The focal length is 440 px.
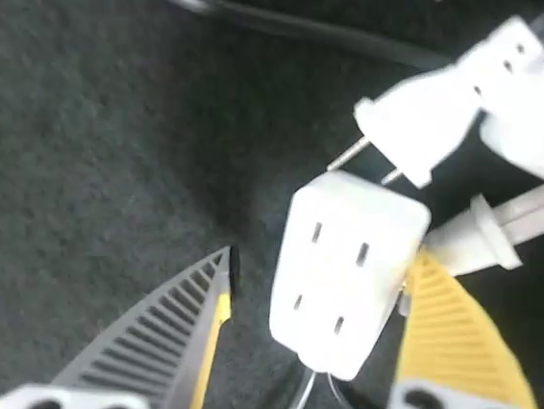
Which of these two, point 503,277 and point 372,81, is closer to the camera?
point 372,81

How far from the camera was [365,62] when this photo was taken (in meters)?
0.109

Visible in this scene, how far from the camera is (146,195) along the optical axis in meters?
0.123

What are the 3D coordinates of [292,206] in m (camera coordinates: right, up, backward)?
(0.005, 0.000, -0.115)

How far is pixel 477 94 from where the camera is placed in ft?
0.320

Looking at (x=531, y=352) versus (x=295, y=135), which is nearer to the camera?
(x=295, y=135)

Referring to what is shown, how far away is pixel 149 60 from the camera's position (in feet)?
0.353

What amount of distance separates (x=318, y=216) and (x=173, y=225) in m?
0.044

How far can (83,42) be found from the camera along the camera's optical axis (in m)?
0.106

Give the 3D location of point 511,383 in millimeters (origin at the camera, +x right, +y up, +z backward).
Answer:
(43, -32, -80)

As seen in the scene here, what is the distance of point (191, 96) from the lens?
112 millimetres

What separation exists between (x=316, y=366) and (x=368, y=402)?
0.044 meters

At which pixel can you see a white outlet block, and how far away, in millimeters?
(348, 275), 116 millimeters

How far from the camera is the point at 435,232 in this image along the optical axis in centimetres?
12.6

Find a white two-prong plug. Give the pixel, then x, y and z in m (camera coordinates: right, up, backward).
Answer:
(420, 131), at (0.035, 0.017, -0.104)

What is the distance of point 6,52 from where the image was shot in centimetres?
10.6

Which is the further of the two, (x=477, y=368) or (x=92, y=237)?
(x=92, y=237)

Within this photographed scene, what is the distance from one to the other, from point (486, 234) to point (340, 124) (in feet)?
0.151

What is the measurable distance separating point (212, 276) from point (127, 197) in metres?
0.035
